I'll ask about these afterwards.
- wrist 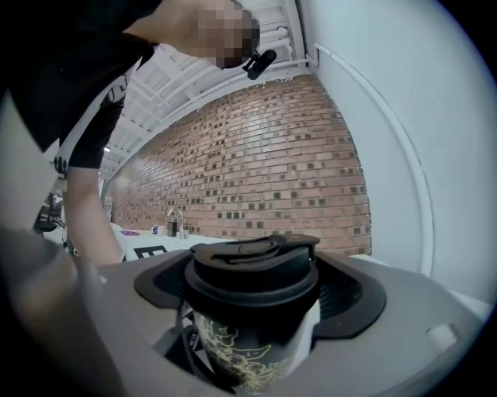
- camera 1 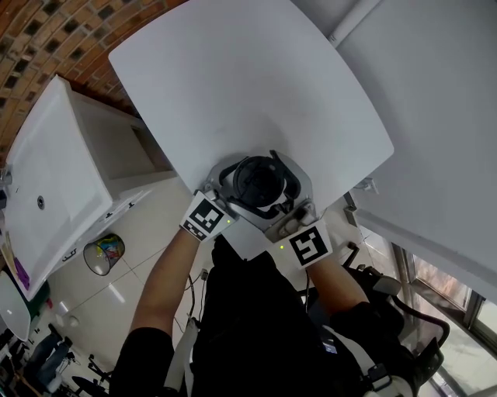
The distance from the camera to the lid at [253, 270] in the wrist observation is 71 mm.
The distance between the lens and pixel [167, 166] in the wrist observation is 1268 mm.
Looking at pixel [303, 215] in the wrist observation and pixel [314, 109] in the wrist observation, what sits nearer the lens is pixel [303, 215] in the wrist observation.
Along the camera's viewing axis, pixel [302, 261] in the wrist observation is 87 mm out.
